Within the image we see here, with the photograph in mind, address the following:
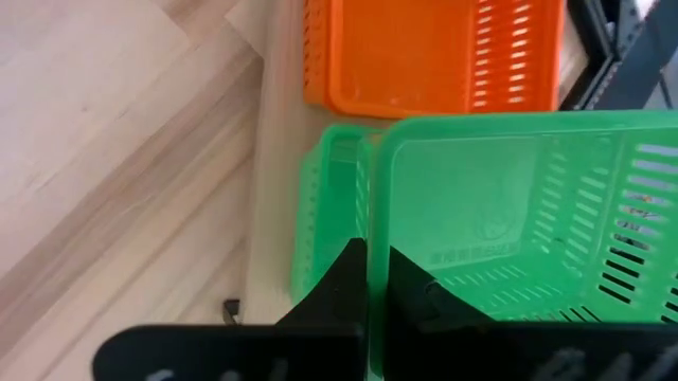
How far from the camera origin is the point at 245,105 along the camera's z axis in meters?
0.230

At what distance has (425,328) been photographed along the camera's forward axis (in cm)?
5.8

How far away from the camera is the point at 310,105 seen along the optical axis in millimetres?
203

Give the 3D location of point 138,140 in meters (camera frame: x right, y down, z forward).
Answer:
(-0.118, -0.032, 0.203)

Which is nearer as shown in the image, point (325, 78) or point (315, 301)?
point (315, 301)

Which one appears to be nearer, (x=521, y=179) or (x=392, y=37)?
(x=521, y=179)

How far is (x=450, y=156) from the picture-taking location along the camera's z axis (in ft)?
0.499

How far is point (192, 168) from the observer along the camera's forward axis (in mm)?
219

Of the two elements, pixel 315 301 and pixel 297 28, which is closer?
pixel 315 301

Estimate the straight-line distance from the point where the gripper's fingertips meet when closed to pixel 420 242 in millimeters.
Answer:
58

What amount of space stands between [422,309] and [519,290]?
136 mm

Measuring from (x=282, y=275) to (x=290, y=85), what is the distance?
0.112m

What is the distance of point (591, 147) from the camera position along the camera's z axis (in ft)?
0.523

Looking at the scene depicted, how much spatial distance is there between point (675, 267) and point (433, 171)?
112 mm

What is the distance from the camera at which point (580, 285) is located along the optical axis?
0.175 m

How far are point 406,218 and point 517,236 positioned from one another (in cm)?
6.5

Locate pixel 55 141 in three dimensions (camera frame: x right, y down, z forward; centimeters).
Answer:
(-15.3, -2.9, 18.5)

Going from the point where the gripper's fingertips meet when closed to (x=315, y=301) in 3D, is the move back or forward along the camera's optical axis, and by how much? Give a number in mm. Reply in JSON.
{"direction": "back", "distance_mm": 43}

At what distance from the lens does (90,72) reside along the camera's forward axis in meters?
0.189

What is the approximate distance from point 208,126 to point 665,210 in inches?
9.57

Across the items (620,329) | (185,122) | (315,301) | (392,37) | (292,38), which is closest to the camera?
(620,329)

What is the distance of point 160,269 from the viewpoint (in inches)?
8.49

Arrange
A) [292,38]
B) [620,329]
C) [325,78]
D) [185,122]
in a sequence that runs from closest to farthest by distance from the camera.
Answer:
[620,329] → [325,78] → [292,38] → [185,122]

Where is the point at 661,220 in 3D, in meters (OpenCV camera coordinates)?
(0.144, 0.012, 0.151)

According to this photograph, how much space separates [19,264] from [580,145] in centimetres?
29.2

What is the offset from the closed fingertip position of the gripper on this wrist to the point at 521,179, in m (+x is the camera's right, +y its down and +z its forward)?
(0.079, -0.026, 0.057)

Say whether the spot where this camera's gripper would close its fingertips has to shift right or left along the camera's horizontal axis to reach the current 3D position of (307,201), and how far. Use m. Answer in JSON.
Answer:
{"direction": "left", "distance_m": 0.026}
